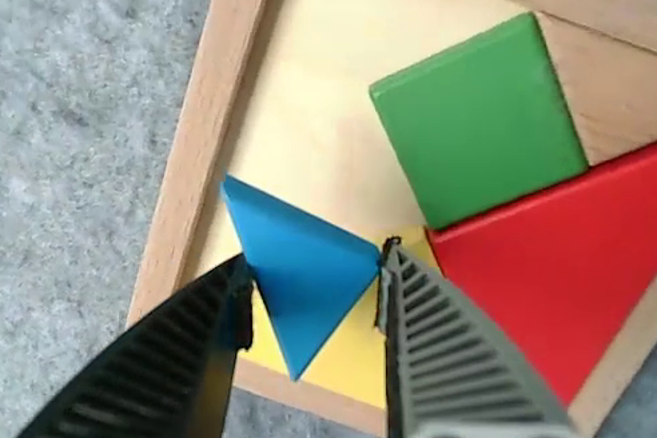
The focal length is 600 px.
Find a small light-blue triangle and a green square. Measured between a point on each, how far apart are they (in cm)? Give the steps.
Small light-blue triangle: at (293, 249), depth ≈ 11.8 cm
Green square: at (477, 122), depth ≈ 12.6 cm
Offset across the image ≈ 4.6 cm
Depth offset = 12.6 − 11.8 = 0.8 cm
Straight-line distance = √(offset across the image² + depth offset²) = √(4.6² + 0.8²) = 4.7 cm
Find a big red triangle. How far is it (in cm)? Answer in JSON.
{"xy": [570, 263], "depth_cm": 13.5}
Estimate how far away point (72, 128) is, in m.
0.150
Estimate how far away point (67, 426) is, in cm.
8.2
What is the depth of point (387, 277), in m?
0.118
